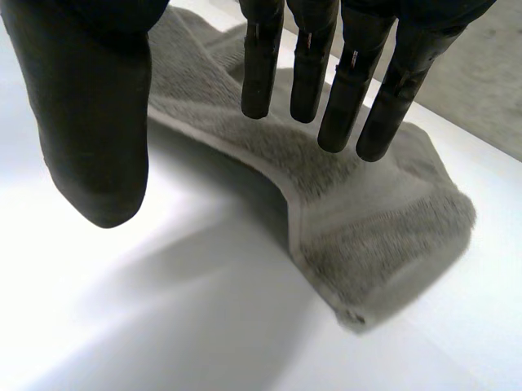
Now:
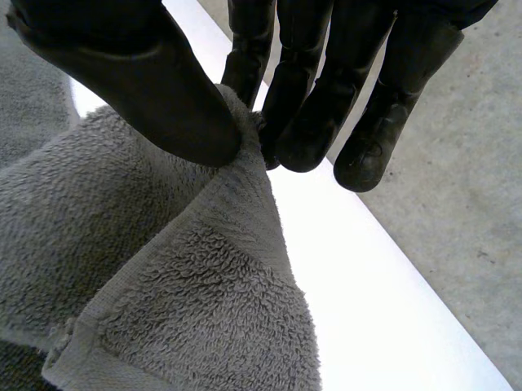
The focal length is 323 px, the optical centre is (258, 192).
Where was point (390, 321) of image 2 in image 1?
out of view
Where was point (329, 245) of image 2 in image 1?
[497, 189]
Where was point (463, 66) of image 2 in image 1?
out of view
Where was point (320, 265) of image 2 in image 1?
[504, 207]
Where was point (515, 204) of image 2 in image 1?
out of view
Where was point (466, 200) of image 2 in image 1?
out of view
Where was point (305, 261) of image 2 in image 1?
[489, 205]
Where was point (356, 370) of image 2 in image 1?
out of view
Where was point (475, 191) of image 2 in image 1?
out of view
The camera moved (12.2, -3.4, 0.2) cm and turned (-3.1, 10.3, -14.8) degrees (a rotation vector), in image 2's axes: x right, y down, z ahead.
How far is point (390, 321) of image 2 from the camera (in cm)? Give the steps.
In image 1: out of view, so can't triangulate
Estimated depth: about 43.2 cm
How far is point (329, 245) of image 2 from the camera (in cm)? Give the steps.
In image 1: (497, 189)
Lens distortion: small
Without the rotation = (497, 189) rotated by (3.1, -10.3, 14.8) degrees = (413, 221)
Shift in x = 413 - 329 = 84 px
Pixels from centre = 413 - 258 = 155 px
Depth = (focal length * move right - pixels from centre * move ahead) / shift = (323 * 12.2 - 155 * 0.2) / 84 = (3940.6 - 31) / 84 = 3909.6 / 84 = 46.5 cm
